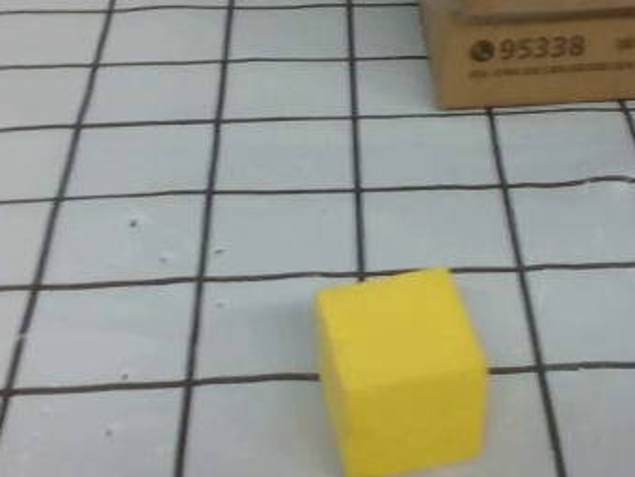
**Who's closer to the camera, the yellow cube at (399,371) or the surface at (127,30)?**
The yellow cube at (399,371)

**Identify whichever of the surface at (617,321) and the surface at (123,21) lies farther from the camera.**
The surface at (123,21)

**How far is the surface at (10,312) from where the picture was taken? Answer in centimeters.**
About 33.4 centimetres

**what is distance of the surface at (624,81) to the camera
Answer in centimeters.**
About 39.3 centimetres

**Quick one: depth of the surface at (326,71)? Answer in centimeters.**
About 42.5 centimetres

